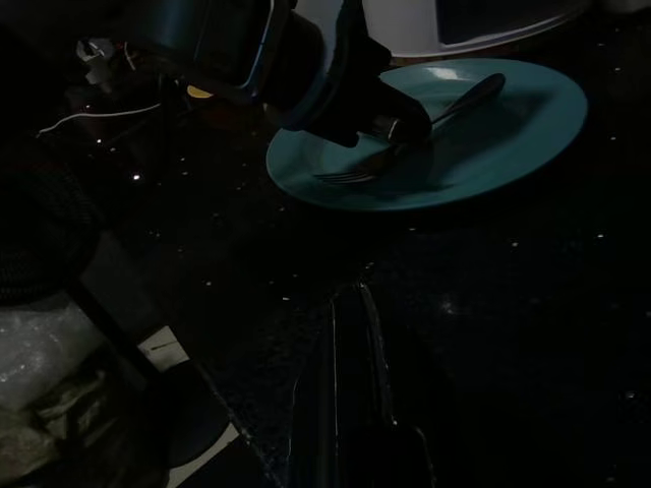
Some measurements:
Looking through the camera, the spoon near (470, 99) is about 11.6 in away.
The Euclidean distance from the spot at pixel (305, 433) to the spoon near (470, 99) measures 11.2 in.
In terms of distance to the camera, between the spot at pixel (576, 116) and the spot at pixel (500, 287) the larger belongs to the spot at pixel (576, 116).
By my estimate, the fork near (352, 172) is 10.9 in from the camera.
The Euclidean distance from the spot at pixel (173, 201) to the fork near (352, 172) measures 6.1 in.
The spot at pixel (324, 381) and the spot at pixel (319, 82) are 6.4 in apart.
The distance between the camera and the spot at pixel (305, 433) comes out to 2.7 in.
The picture puts the spot at pixel (324, 381) at a depth of 2.9 in.
